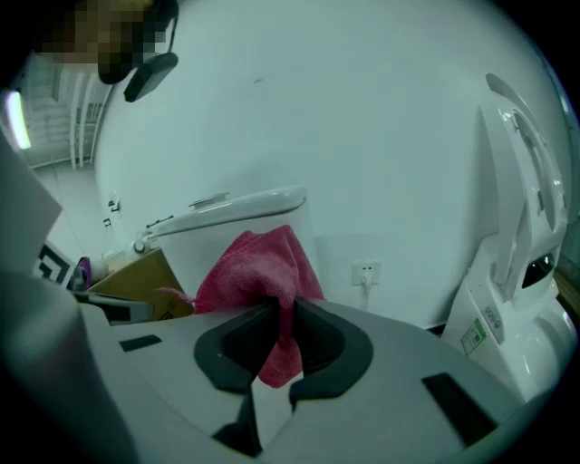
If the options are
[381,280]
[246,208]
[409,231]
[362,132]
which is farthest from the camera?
[381,280]

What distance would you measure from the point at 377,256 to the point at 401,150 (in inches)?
11.00

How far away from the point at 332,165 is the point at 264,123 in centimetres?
20.9

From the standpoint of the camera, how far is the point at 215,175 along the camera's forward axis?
1.283 feet

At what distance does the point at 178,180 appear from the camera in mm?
444

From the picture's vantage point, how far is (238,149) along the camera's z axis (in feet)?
1.131

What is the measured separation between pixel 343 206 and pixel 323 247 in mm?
126

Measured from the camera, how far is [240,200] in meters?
0.156

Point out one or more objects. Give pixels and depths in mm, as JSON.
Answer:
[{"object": "wall socket", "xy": [367, 273], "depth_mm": 358}]

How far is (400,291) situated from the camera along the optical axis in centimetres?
34.9

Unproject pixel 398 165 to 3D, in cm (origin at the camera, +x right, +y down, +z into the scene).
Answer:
(25.6, -15.0, 25.3)

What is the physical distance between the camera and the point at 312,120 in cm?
27.4

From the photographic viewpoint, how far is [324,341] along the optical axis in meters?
0.063

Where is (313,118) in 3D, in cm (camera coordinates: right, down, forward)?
(5.8, -26.5, 27.2)

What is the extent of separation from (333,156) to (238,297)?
0.331 meters

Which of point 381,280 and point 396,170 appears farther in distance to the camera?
point 381,280

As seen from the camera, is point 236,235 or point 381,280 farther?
point 381,280

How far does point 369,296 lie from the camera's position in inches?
14.96
